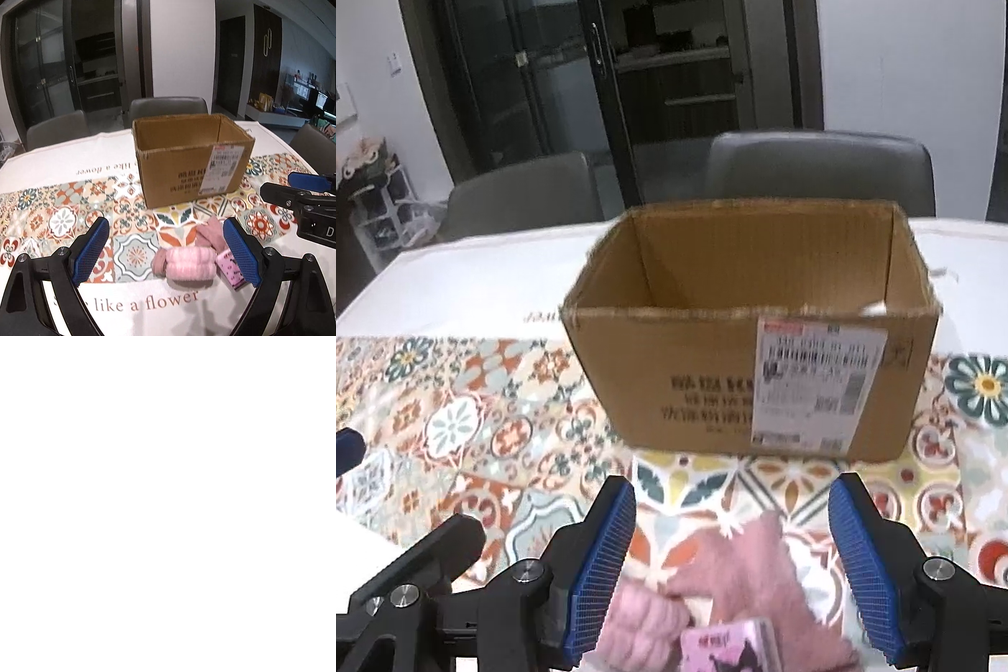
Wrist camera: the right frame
Q: What's the z-distance of the fuzzy pink cloth at 781,584 from the camera in centimeters? Leave out the unit.
A: 24.3
Q: Which object lies further away from the lens, the surface at 835,70 or the rolled pink towel at 639,626?
A: surface at 835,70
Q: how far away is the surface at 699,157 from the camera in this shot
Give it in centimeters. Leave out the unit.
A: 297.4
